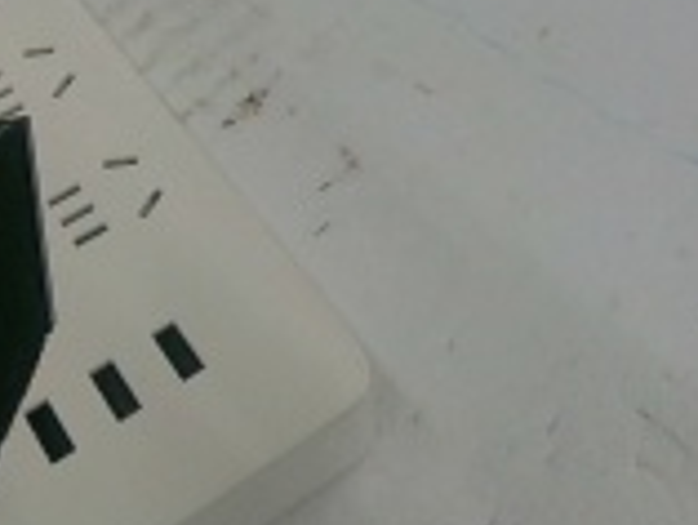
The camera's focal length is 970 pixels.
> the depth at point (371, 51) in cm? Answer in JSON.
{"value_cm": 26.4}
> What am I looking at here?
It's a slightly blurry close-up of part of a flat, cream-coloured object with black shapes and short dark dashes on it, lying on a whitish surface with smudges and marks.
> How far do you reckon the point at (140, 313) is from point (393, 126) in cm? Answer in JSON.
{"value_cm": 9.3}
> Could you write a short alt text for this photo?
The rounded corner of an off-white object with dark markings, resting on a scuffed pale surface.
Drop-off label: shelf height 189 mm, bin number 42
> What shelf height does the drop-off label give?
189 mm
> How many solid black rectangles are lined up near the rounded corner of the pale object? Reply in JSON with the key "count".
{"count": 3}
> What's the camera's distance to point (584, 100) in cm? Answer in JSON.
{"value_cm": 25.5}
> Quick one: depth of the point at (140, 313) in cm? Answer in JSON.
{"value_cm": 18.8}
